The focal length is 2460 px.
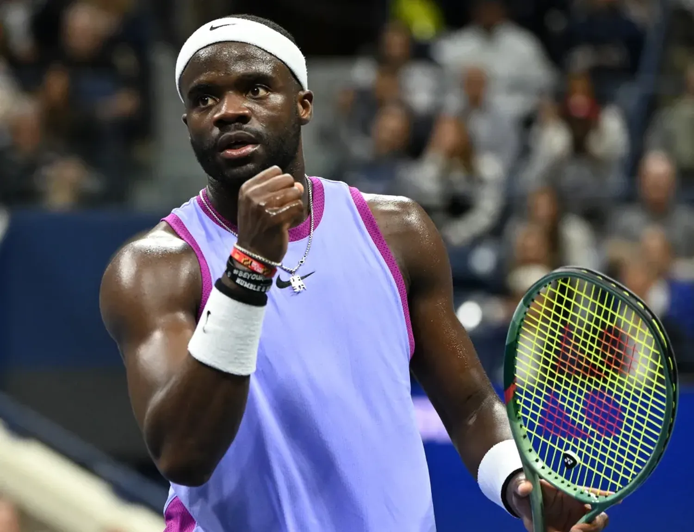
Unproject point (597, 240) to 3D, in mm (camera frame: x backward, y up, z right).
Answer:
(-15023, 157, 1531)

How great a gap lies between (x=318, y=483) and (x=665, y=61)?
43.8 ft

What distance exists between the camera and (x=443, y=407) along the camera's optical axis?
20.5 ft

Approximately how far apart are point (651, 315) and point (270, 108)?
3.16 ft

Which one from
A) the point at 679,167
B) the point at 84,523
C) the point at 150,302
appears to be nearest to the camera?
the point at 150,302

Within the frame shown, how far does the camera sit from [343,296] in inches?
223

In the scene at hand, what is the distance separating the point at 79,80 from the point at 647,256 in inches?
215

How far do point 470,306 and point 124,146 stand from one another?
4343mm

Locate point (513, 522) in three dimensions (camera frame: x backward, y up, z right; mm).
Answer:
(-12680, -1323, 859)

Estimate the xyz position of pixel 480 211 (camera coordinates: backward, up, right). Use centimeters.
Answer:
(-1548, 34, 84)

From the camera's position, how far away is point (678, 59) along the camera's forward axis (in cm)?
1831

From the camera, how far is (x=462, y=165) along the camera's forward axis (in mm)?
16375

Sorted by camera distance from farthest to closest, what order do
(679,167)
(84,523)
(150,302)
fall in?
(679,167)
(84,523)
(150,302)

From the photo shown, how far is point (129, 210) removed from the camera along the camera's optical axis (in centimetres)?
1539

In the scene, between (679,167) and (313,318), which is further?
(679,167)

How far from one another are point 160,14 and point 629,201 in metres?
7.70

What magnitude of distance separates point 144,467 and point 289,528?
9.98 metres

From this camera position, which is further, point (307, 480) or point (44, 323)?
point (44, 323)

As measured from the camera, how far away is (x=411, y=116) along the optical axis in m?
17.4

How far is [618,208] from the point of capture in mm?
15289

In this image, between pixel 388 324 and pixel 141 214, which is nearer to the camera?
pixel 388 324

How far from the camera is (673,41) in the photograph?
18406mm

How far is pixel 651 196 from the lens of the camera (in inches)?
591
